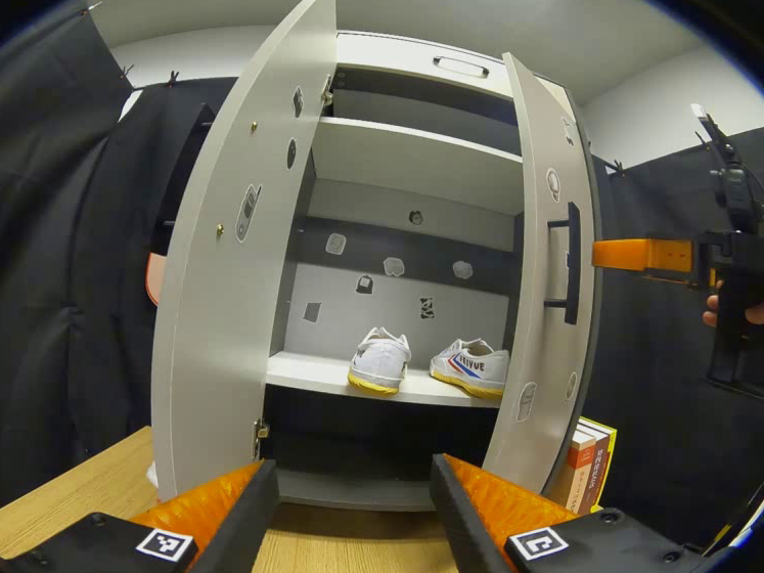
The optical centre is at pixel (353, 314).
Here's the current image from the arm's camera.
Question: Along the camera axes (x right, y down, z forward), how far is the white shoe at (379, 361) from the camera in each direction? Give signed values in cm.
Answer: (3.5, 6.9, 41.4)

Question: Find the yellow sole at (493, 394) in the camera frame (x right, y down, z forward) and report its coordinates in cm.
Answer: (20.7, 13.3, 43.7)

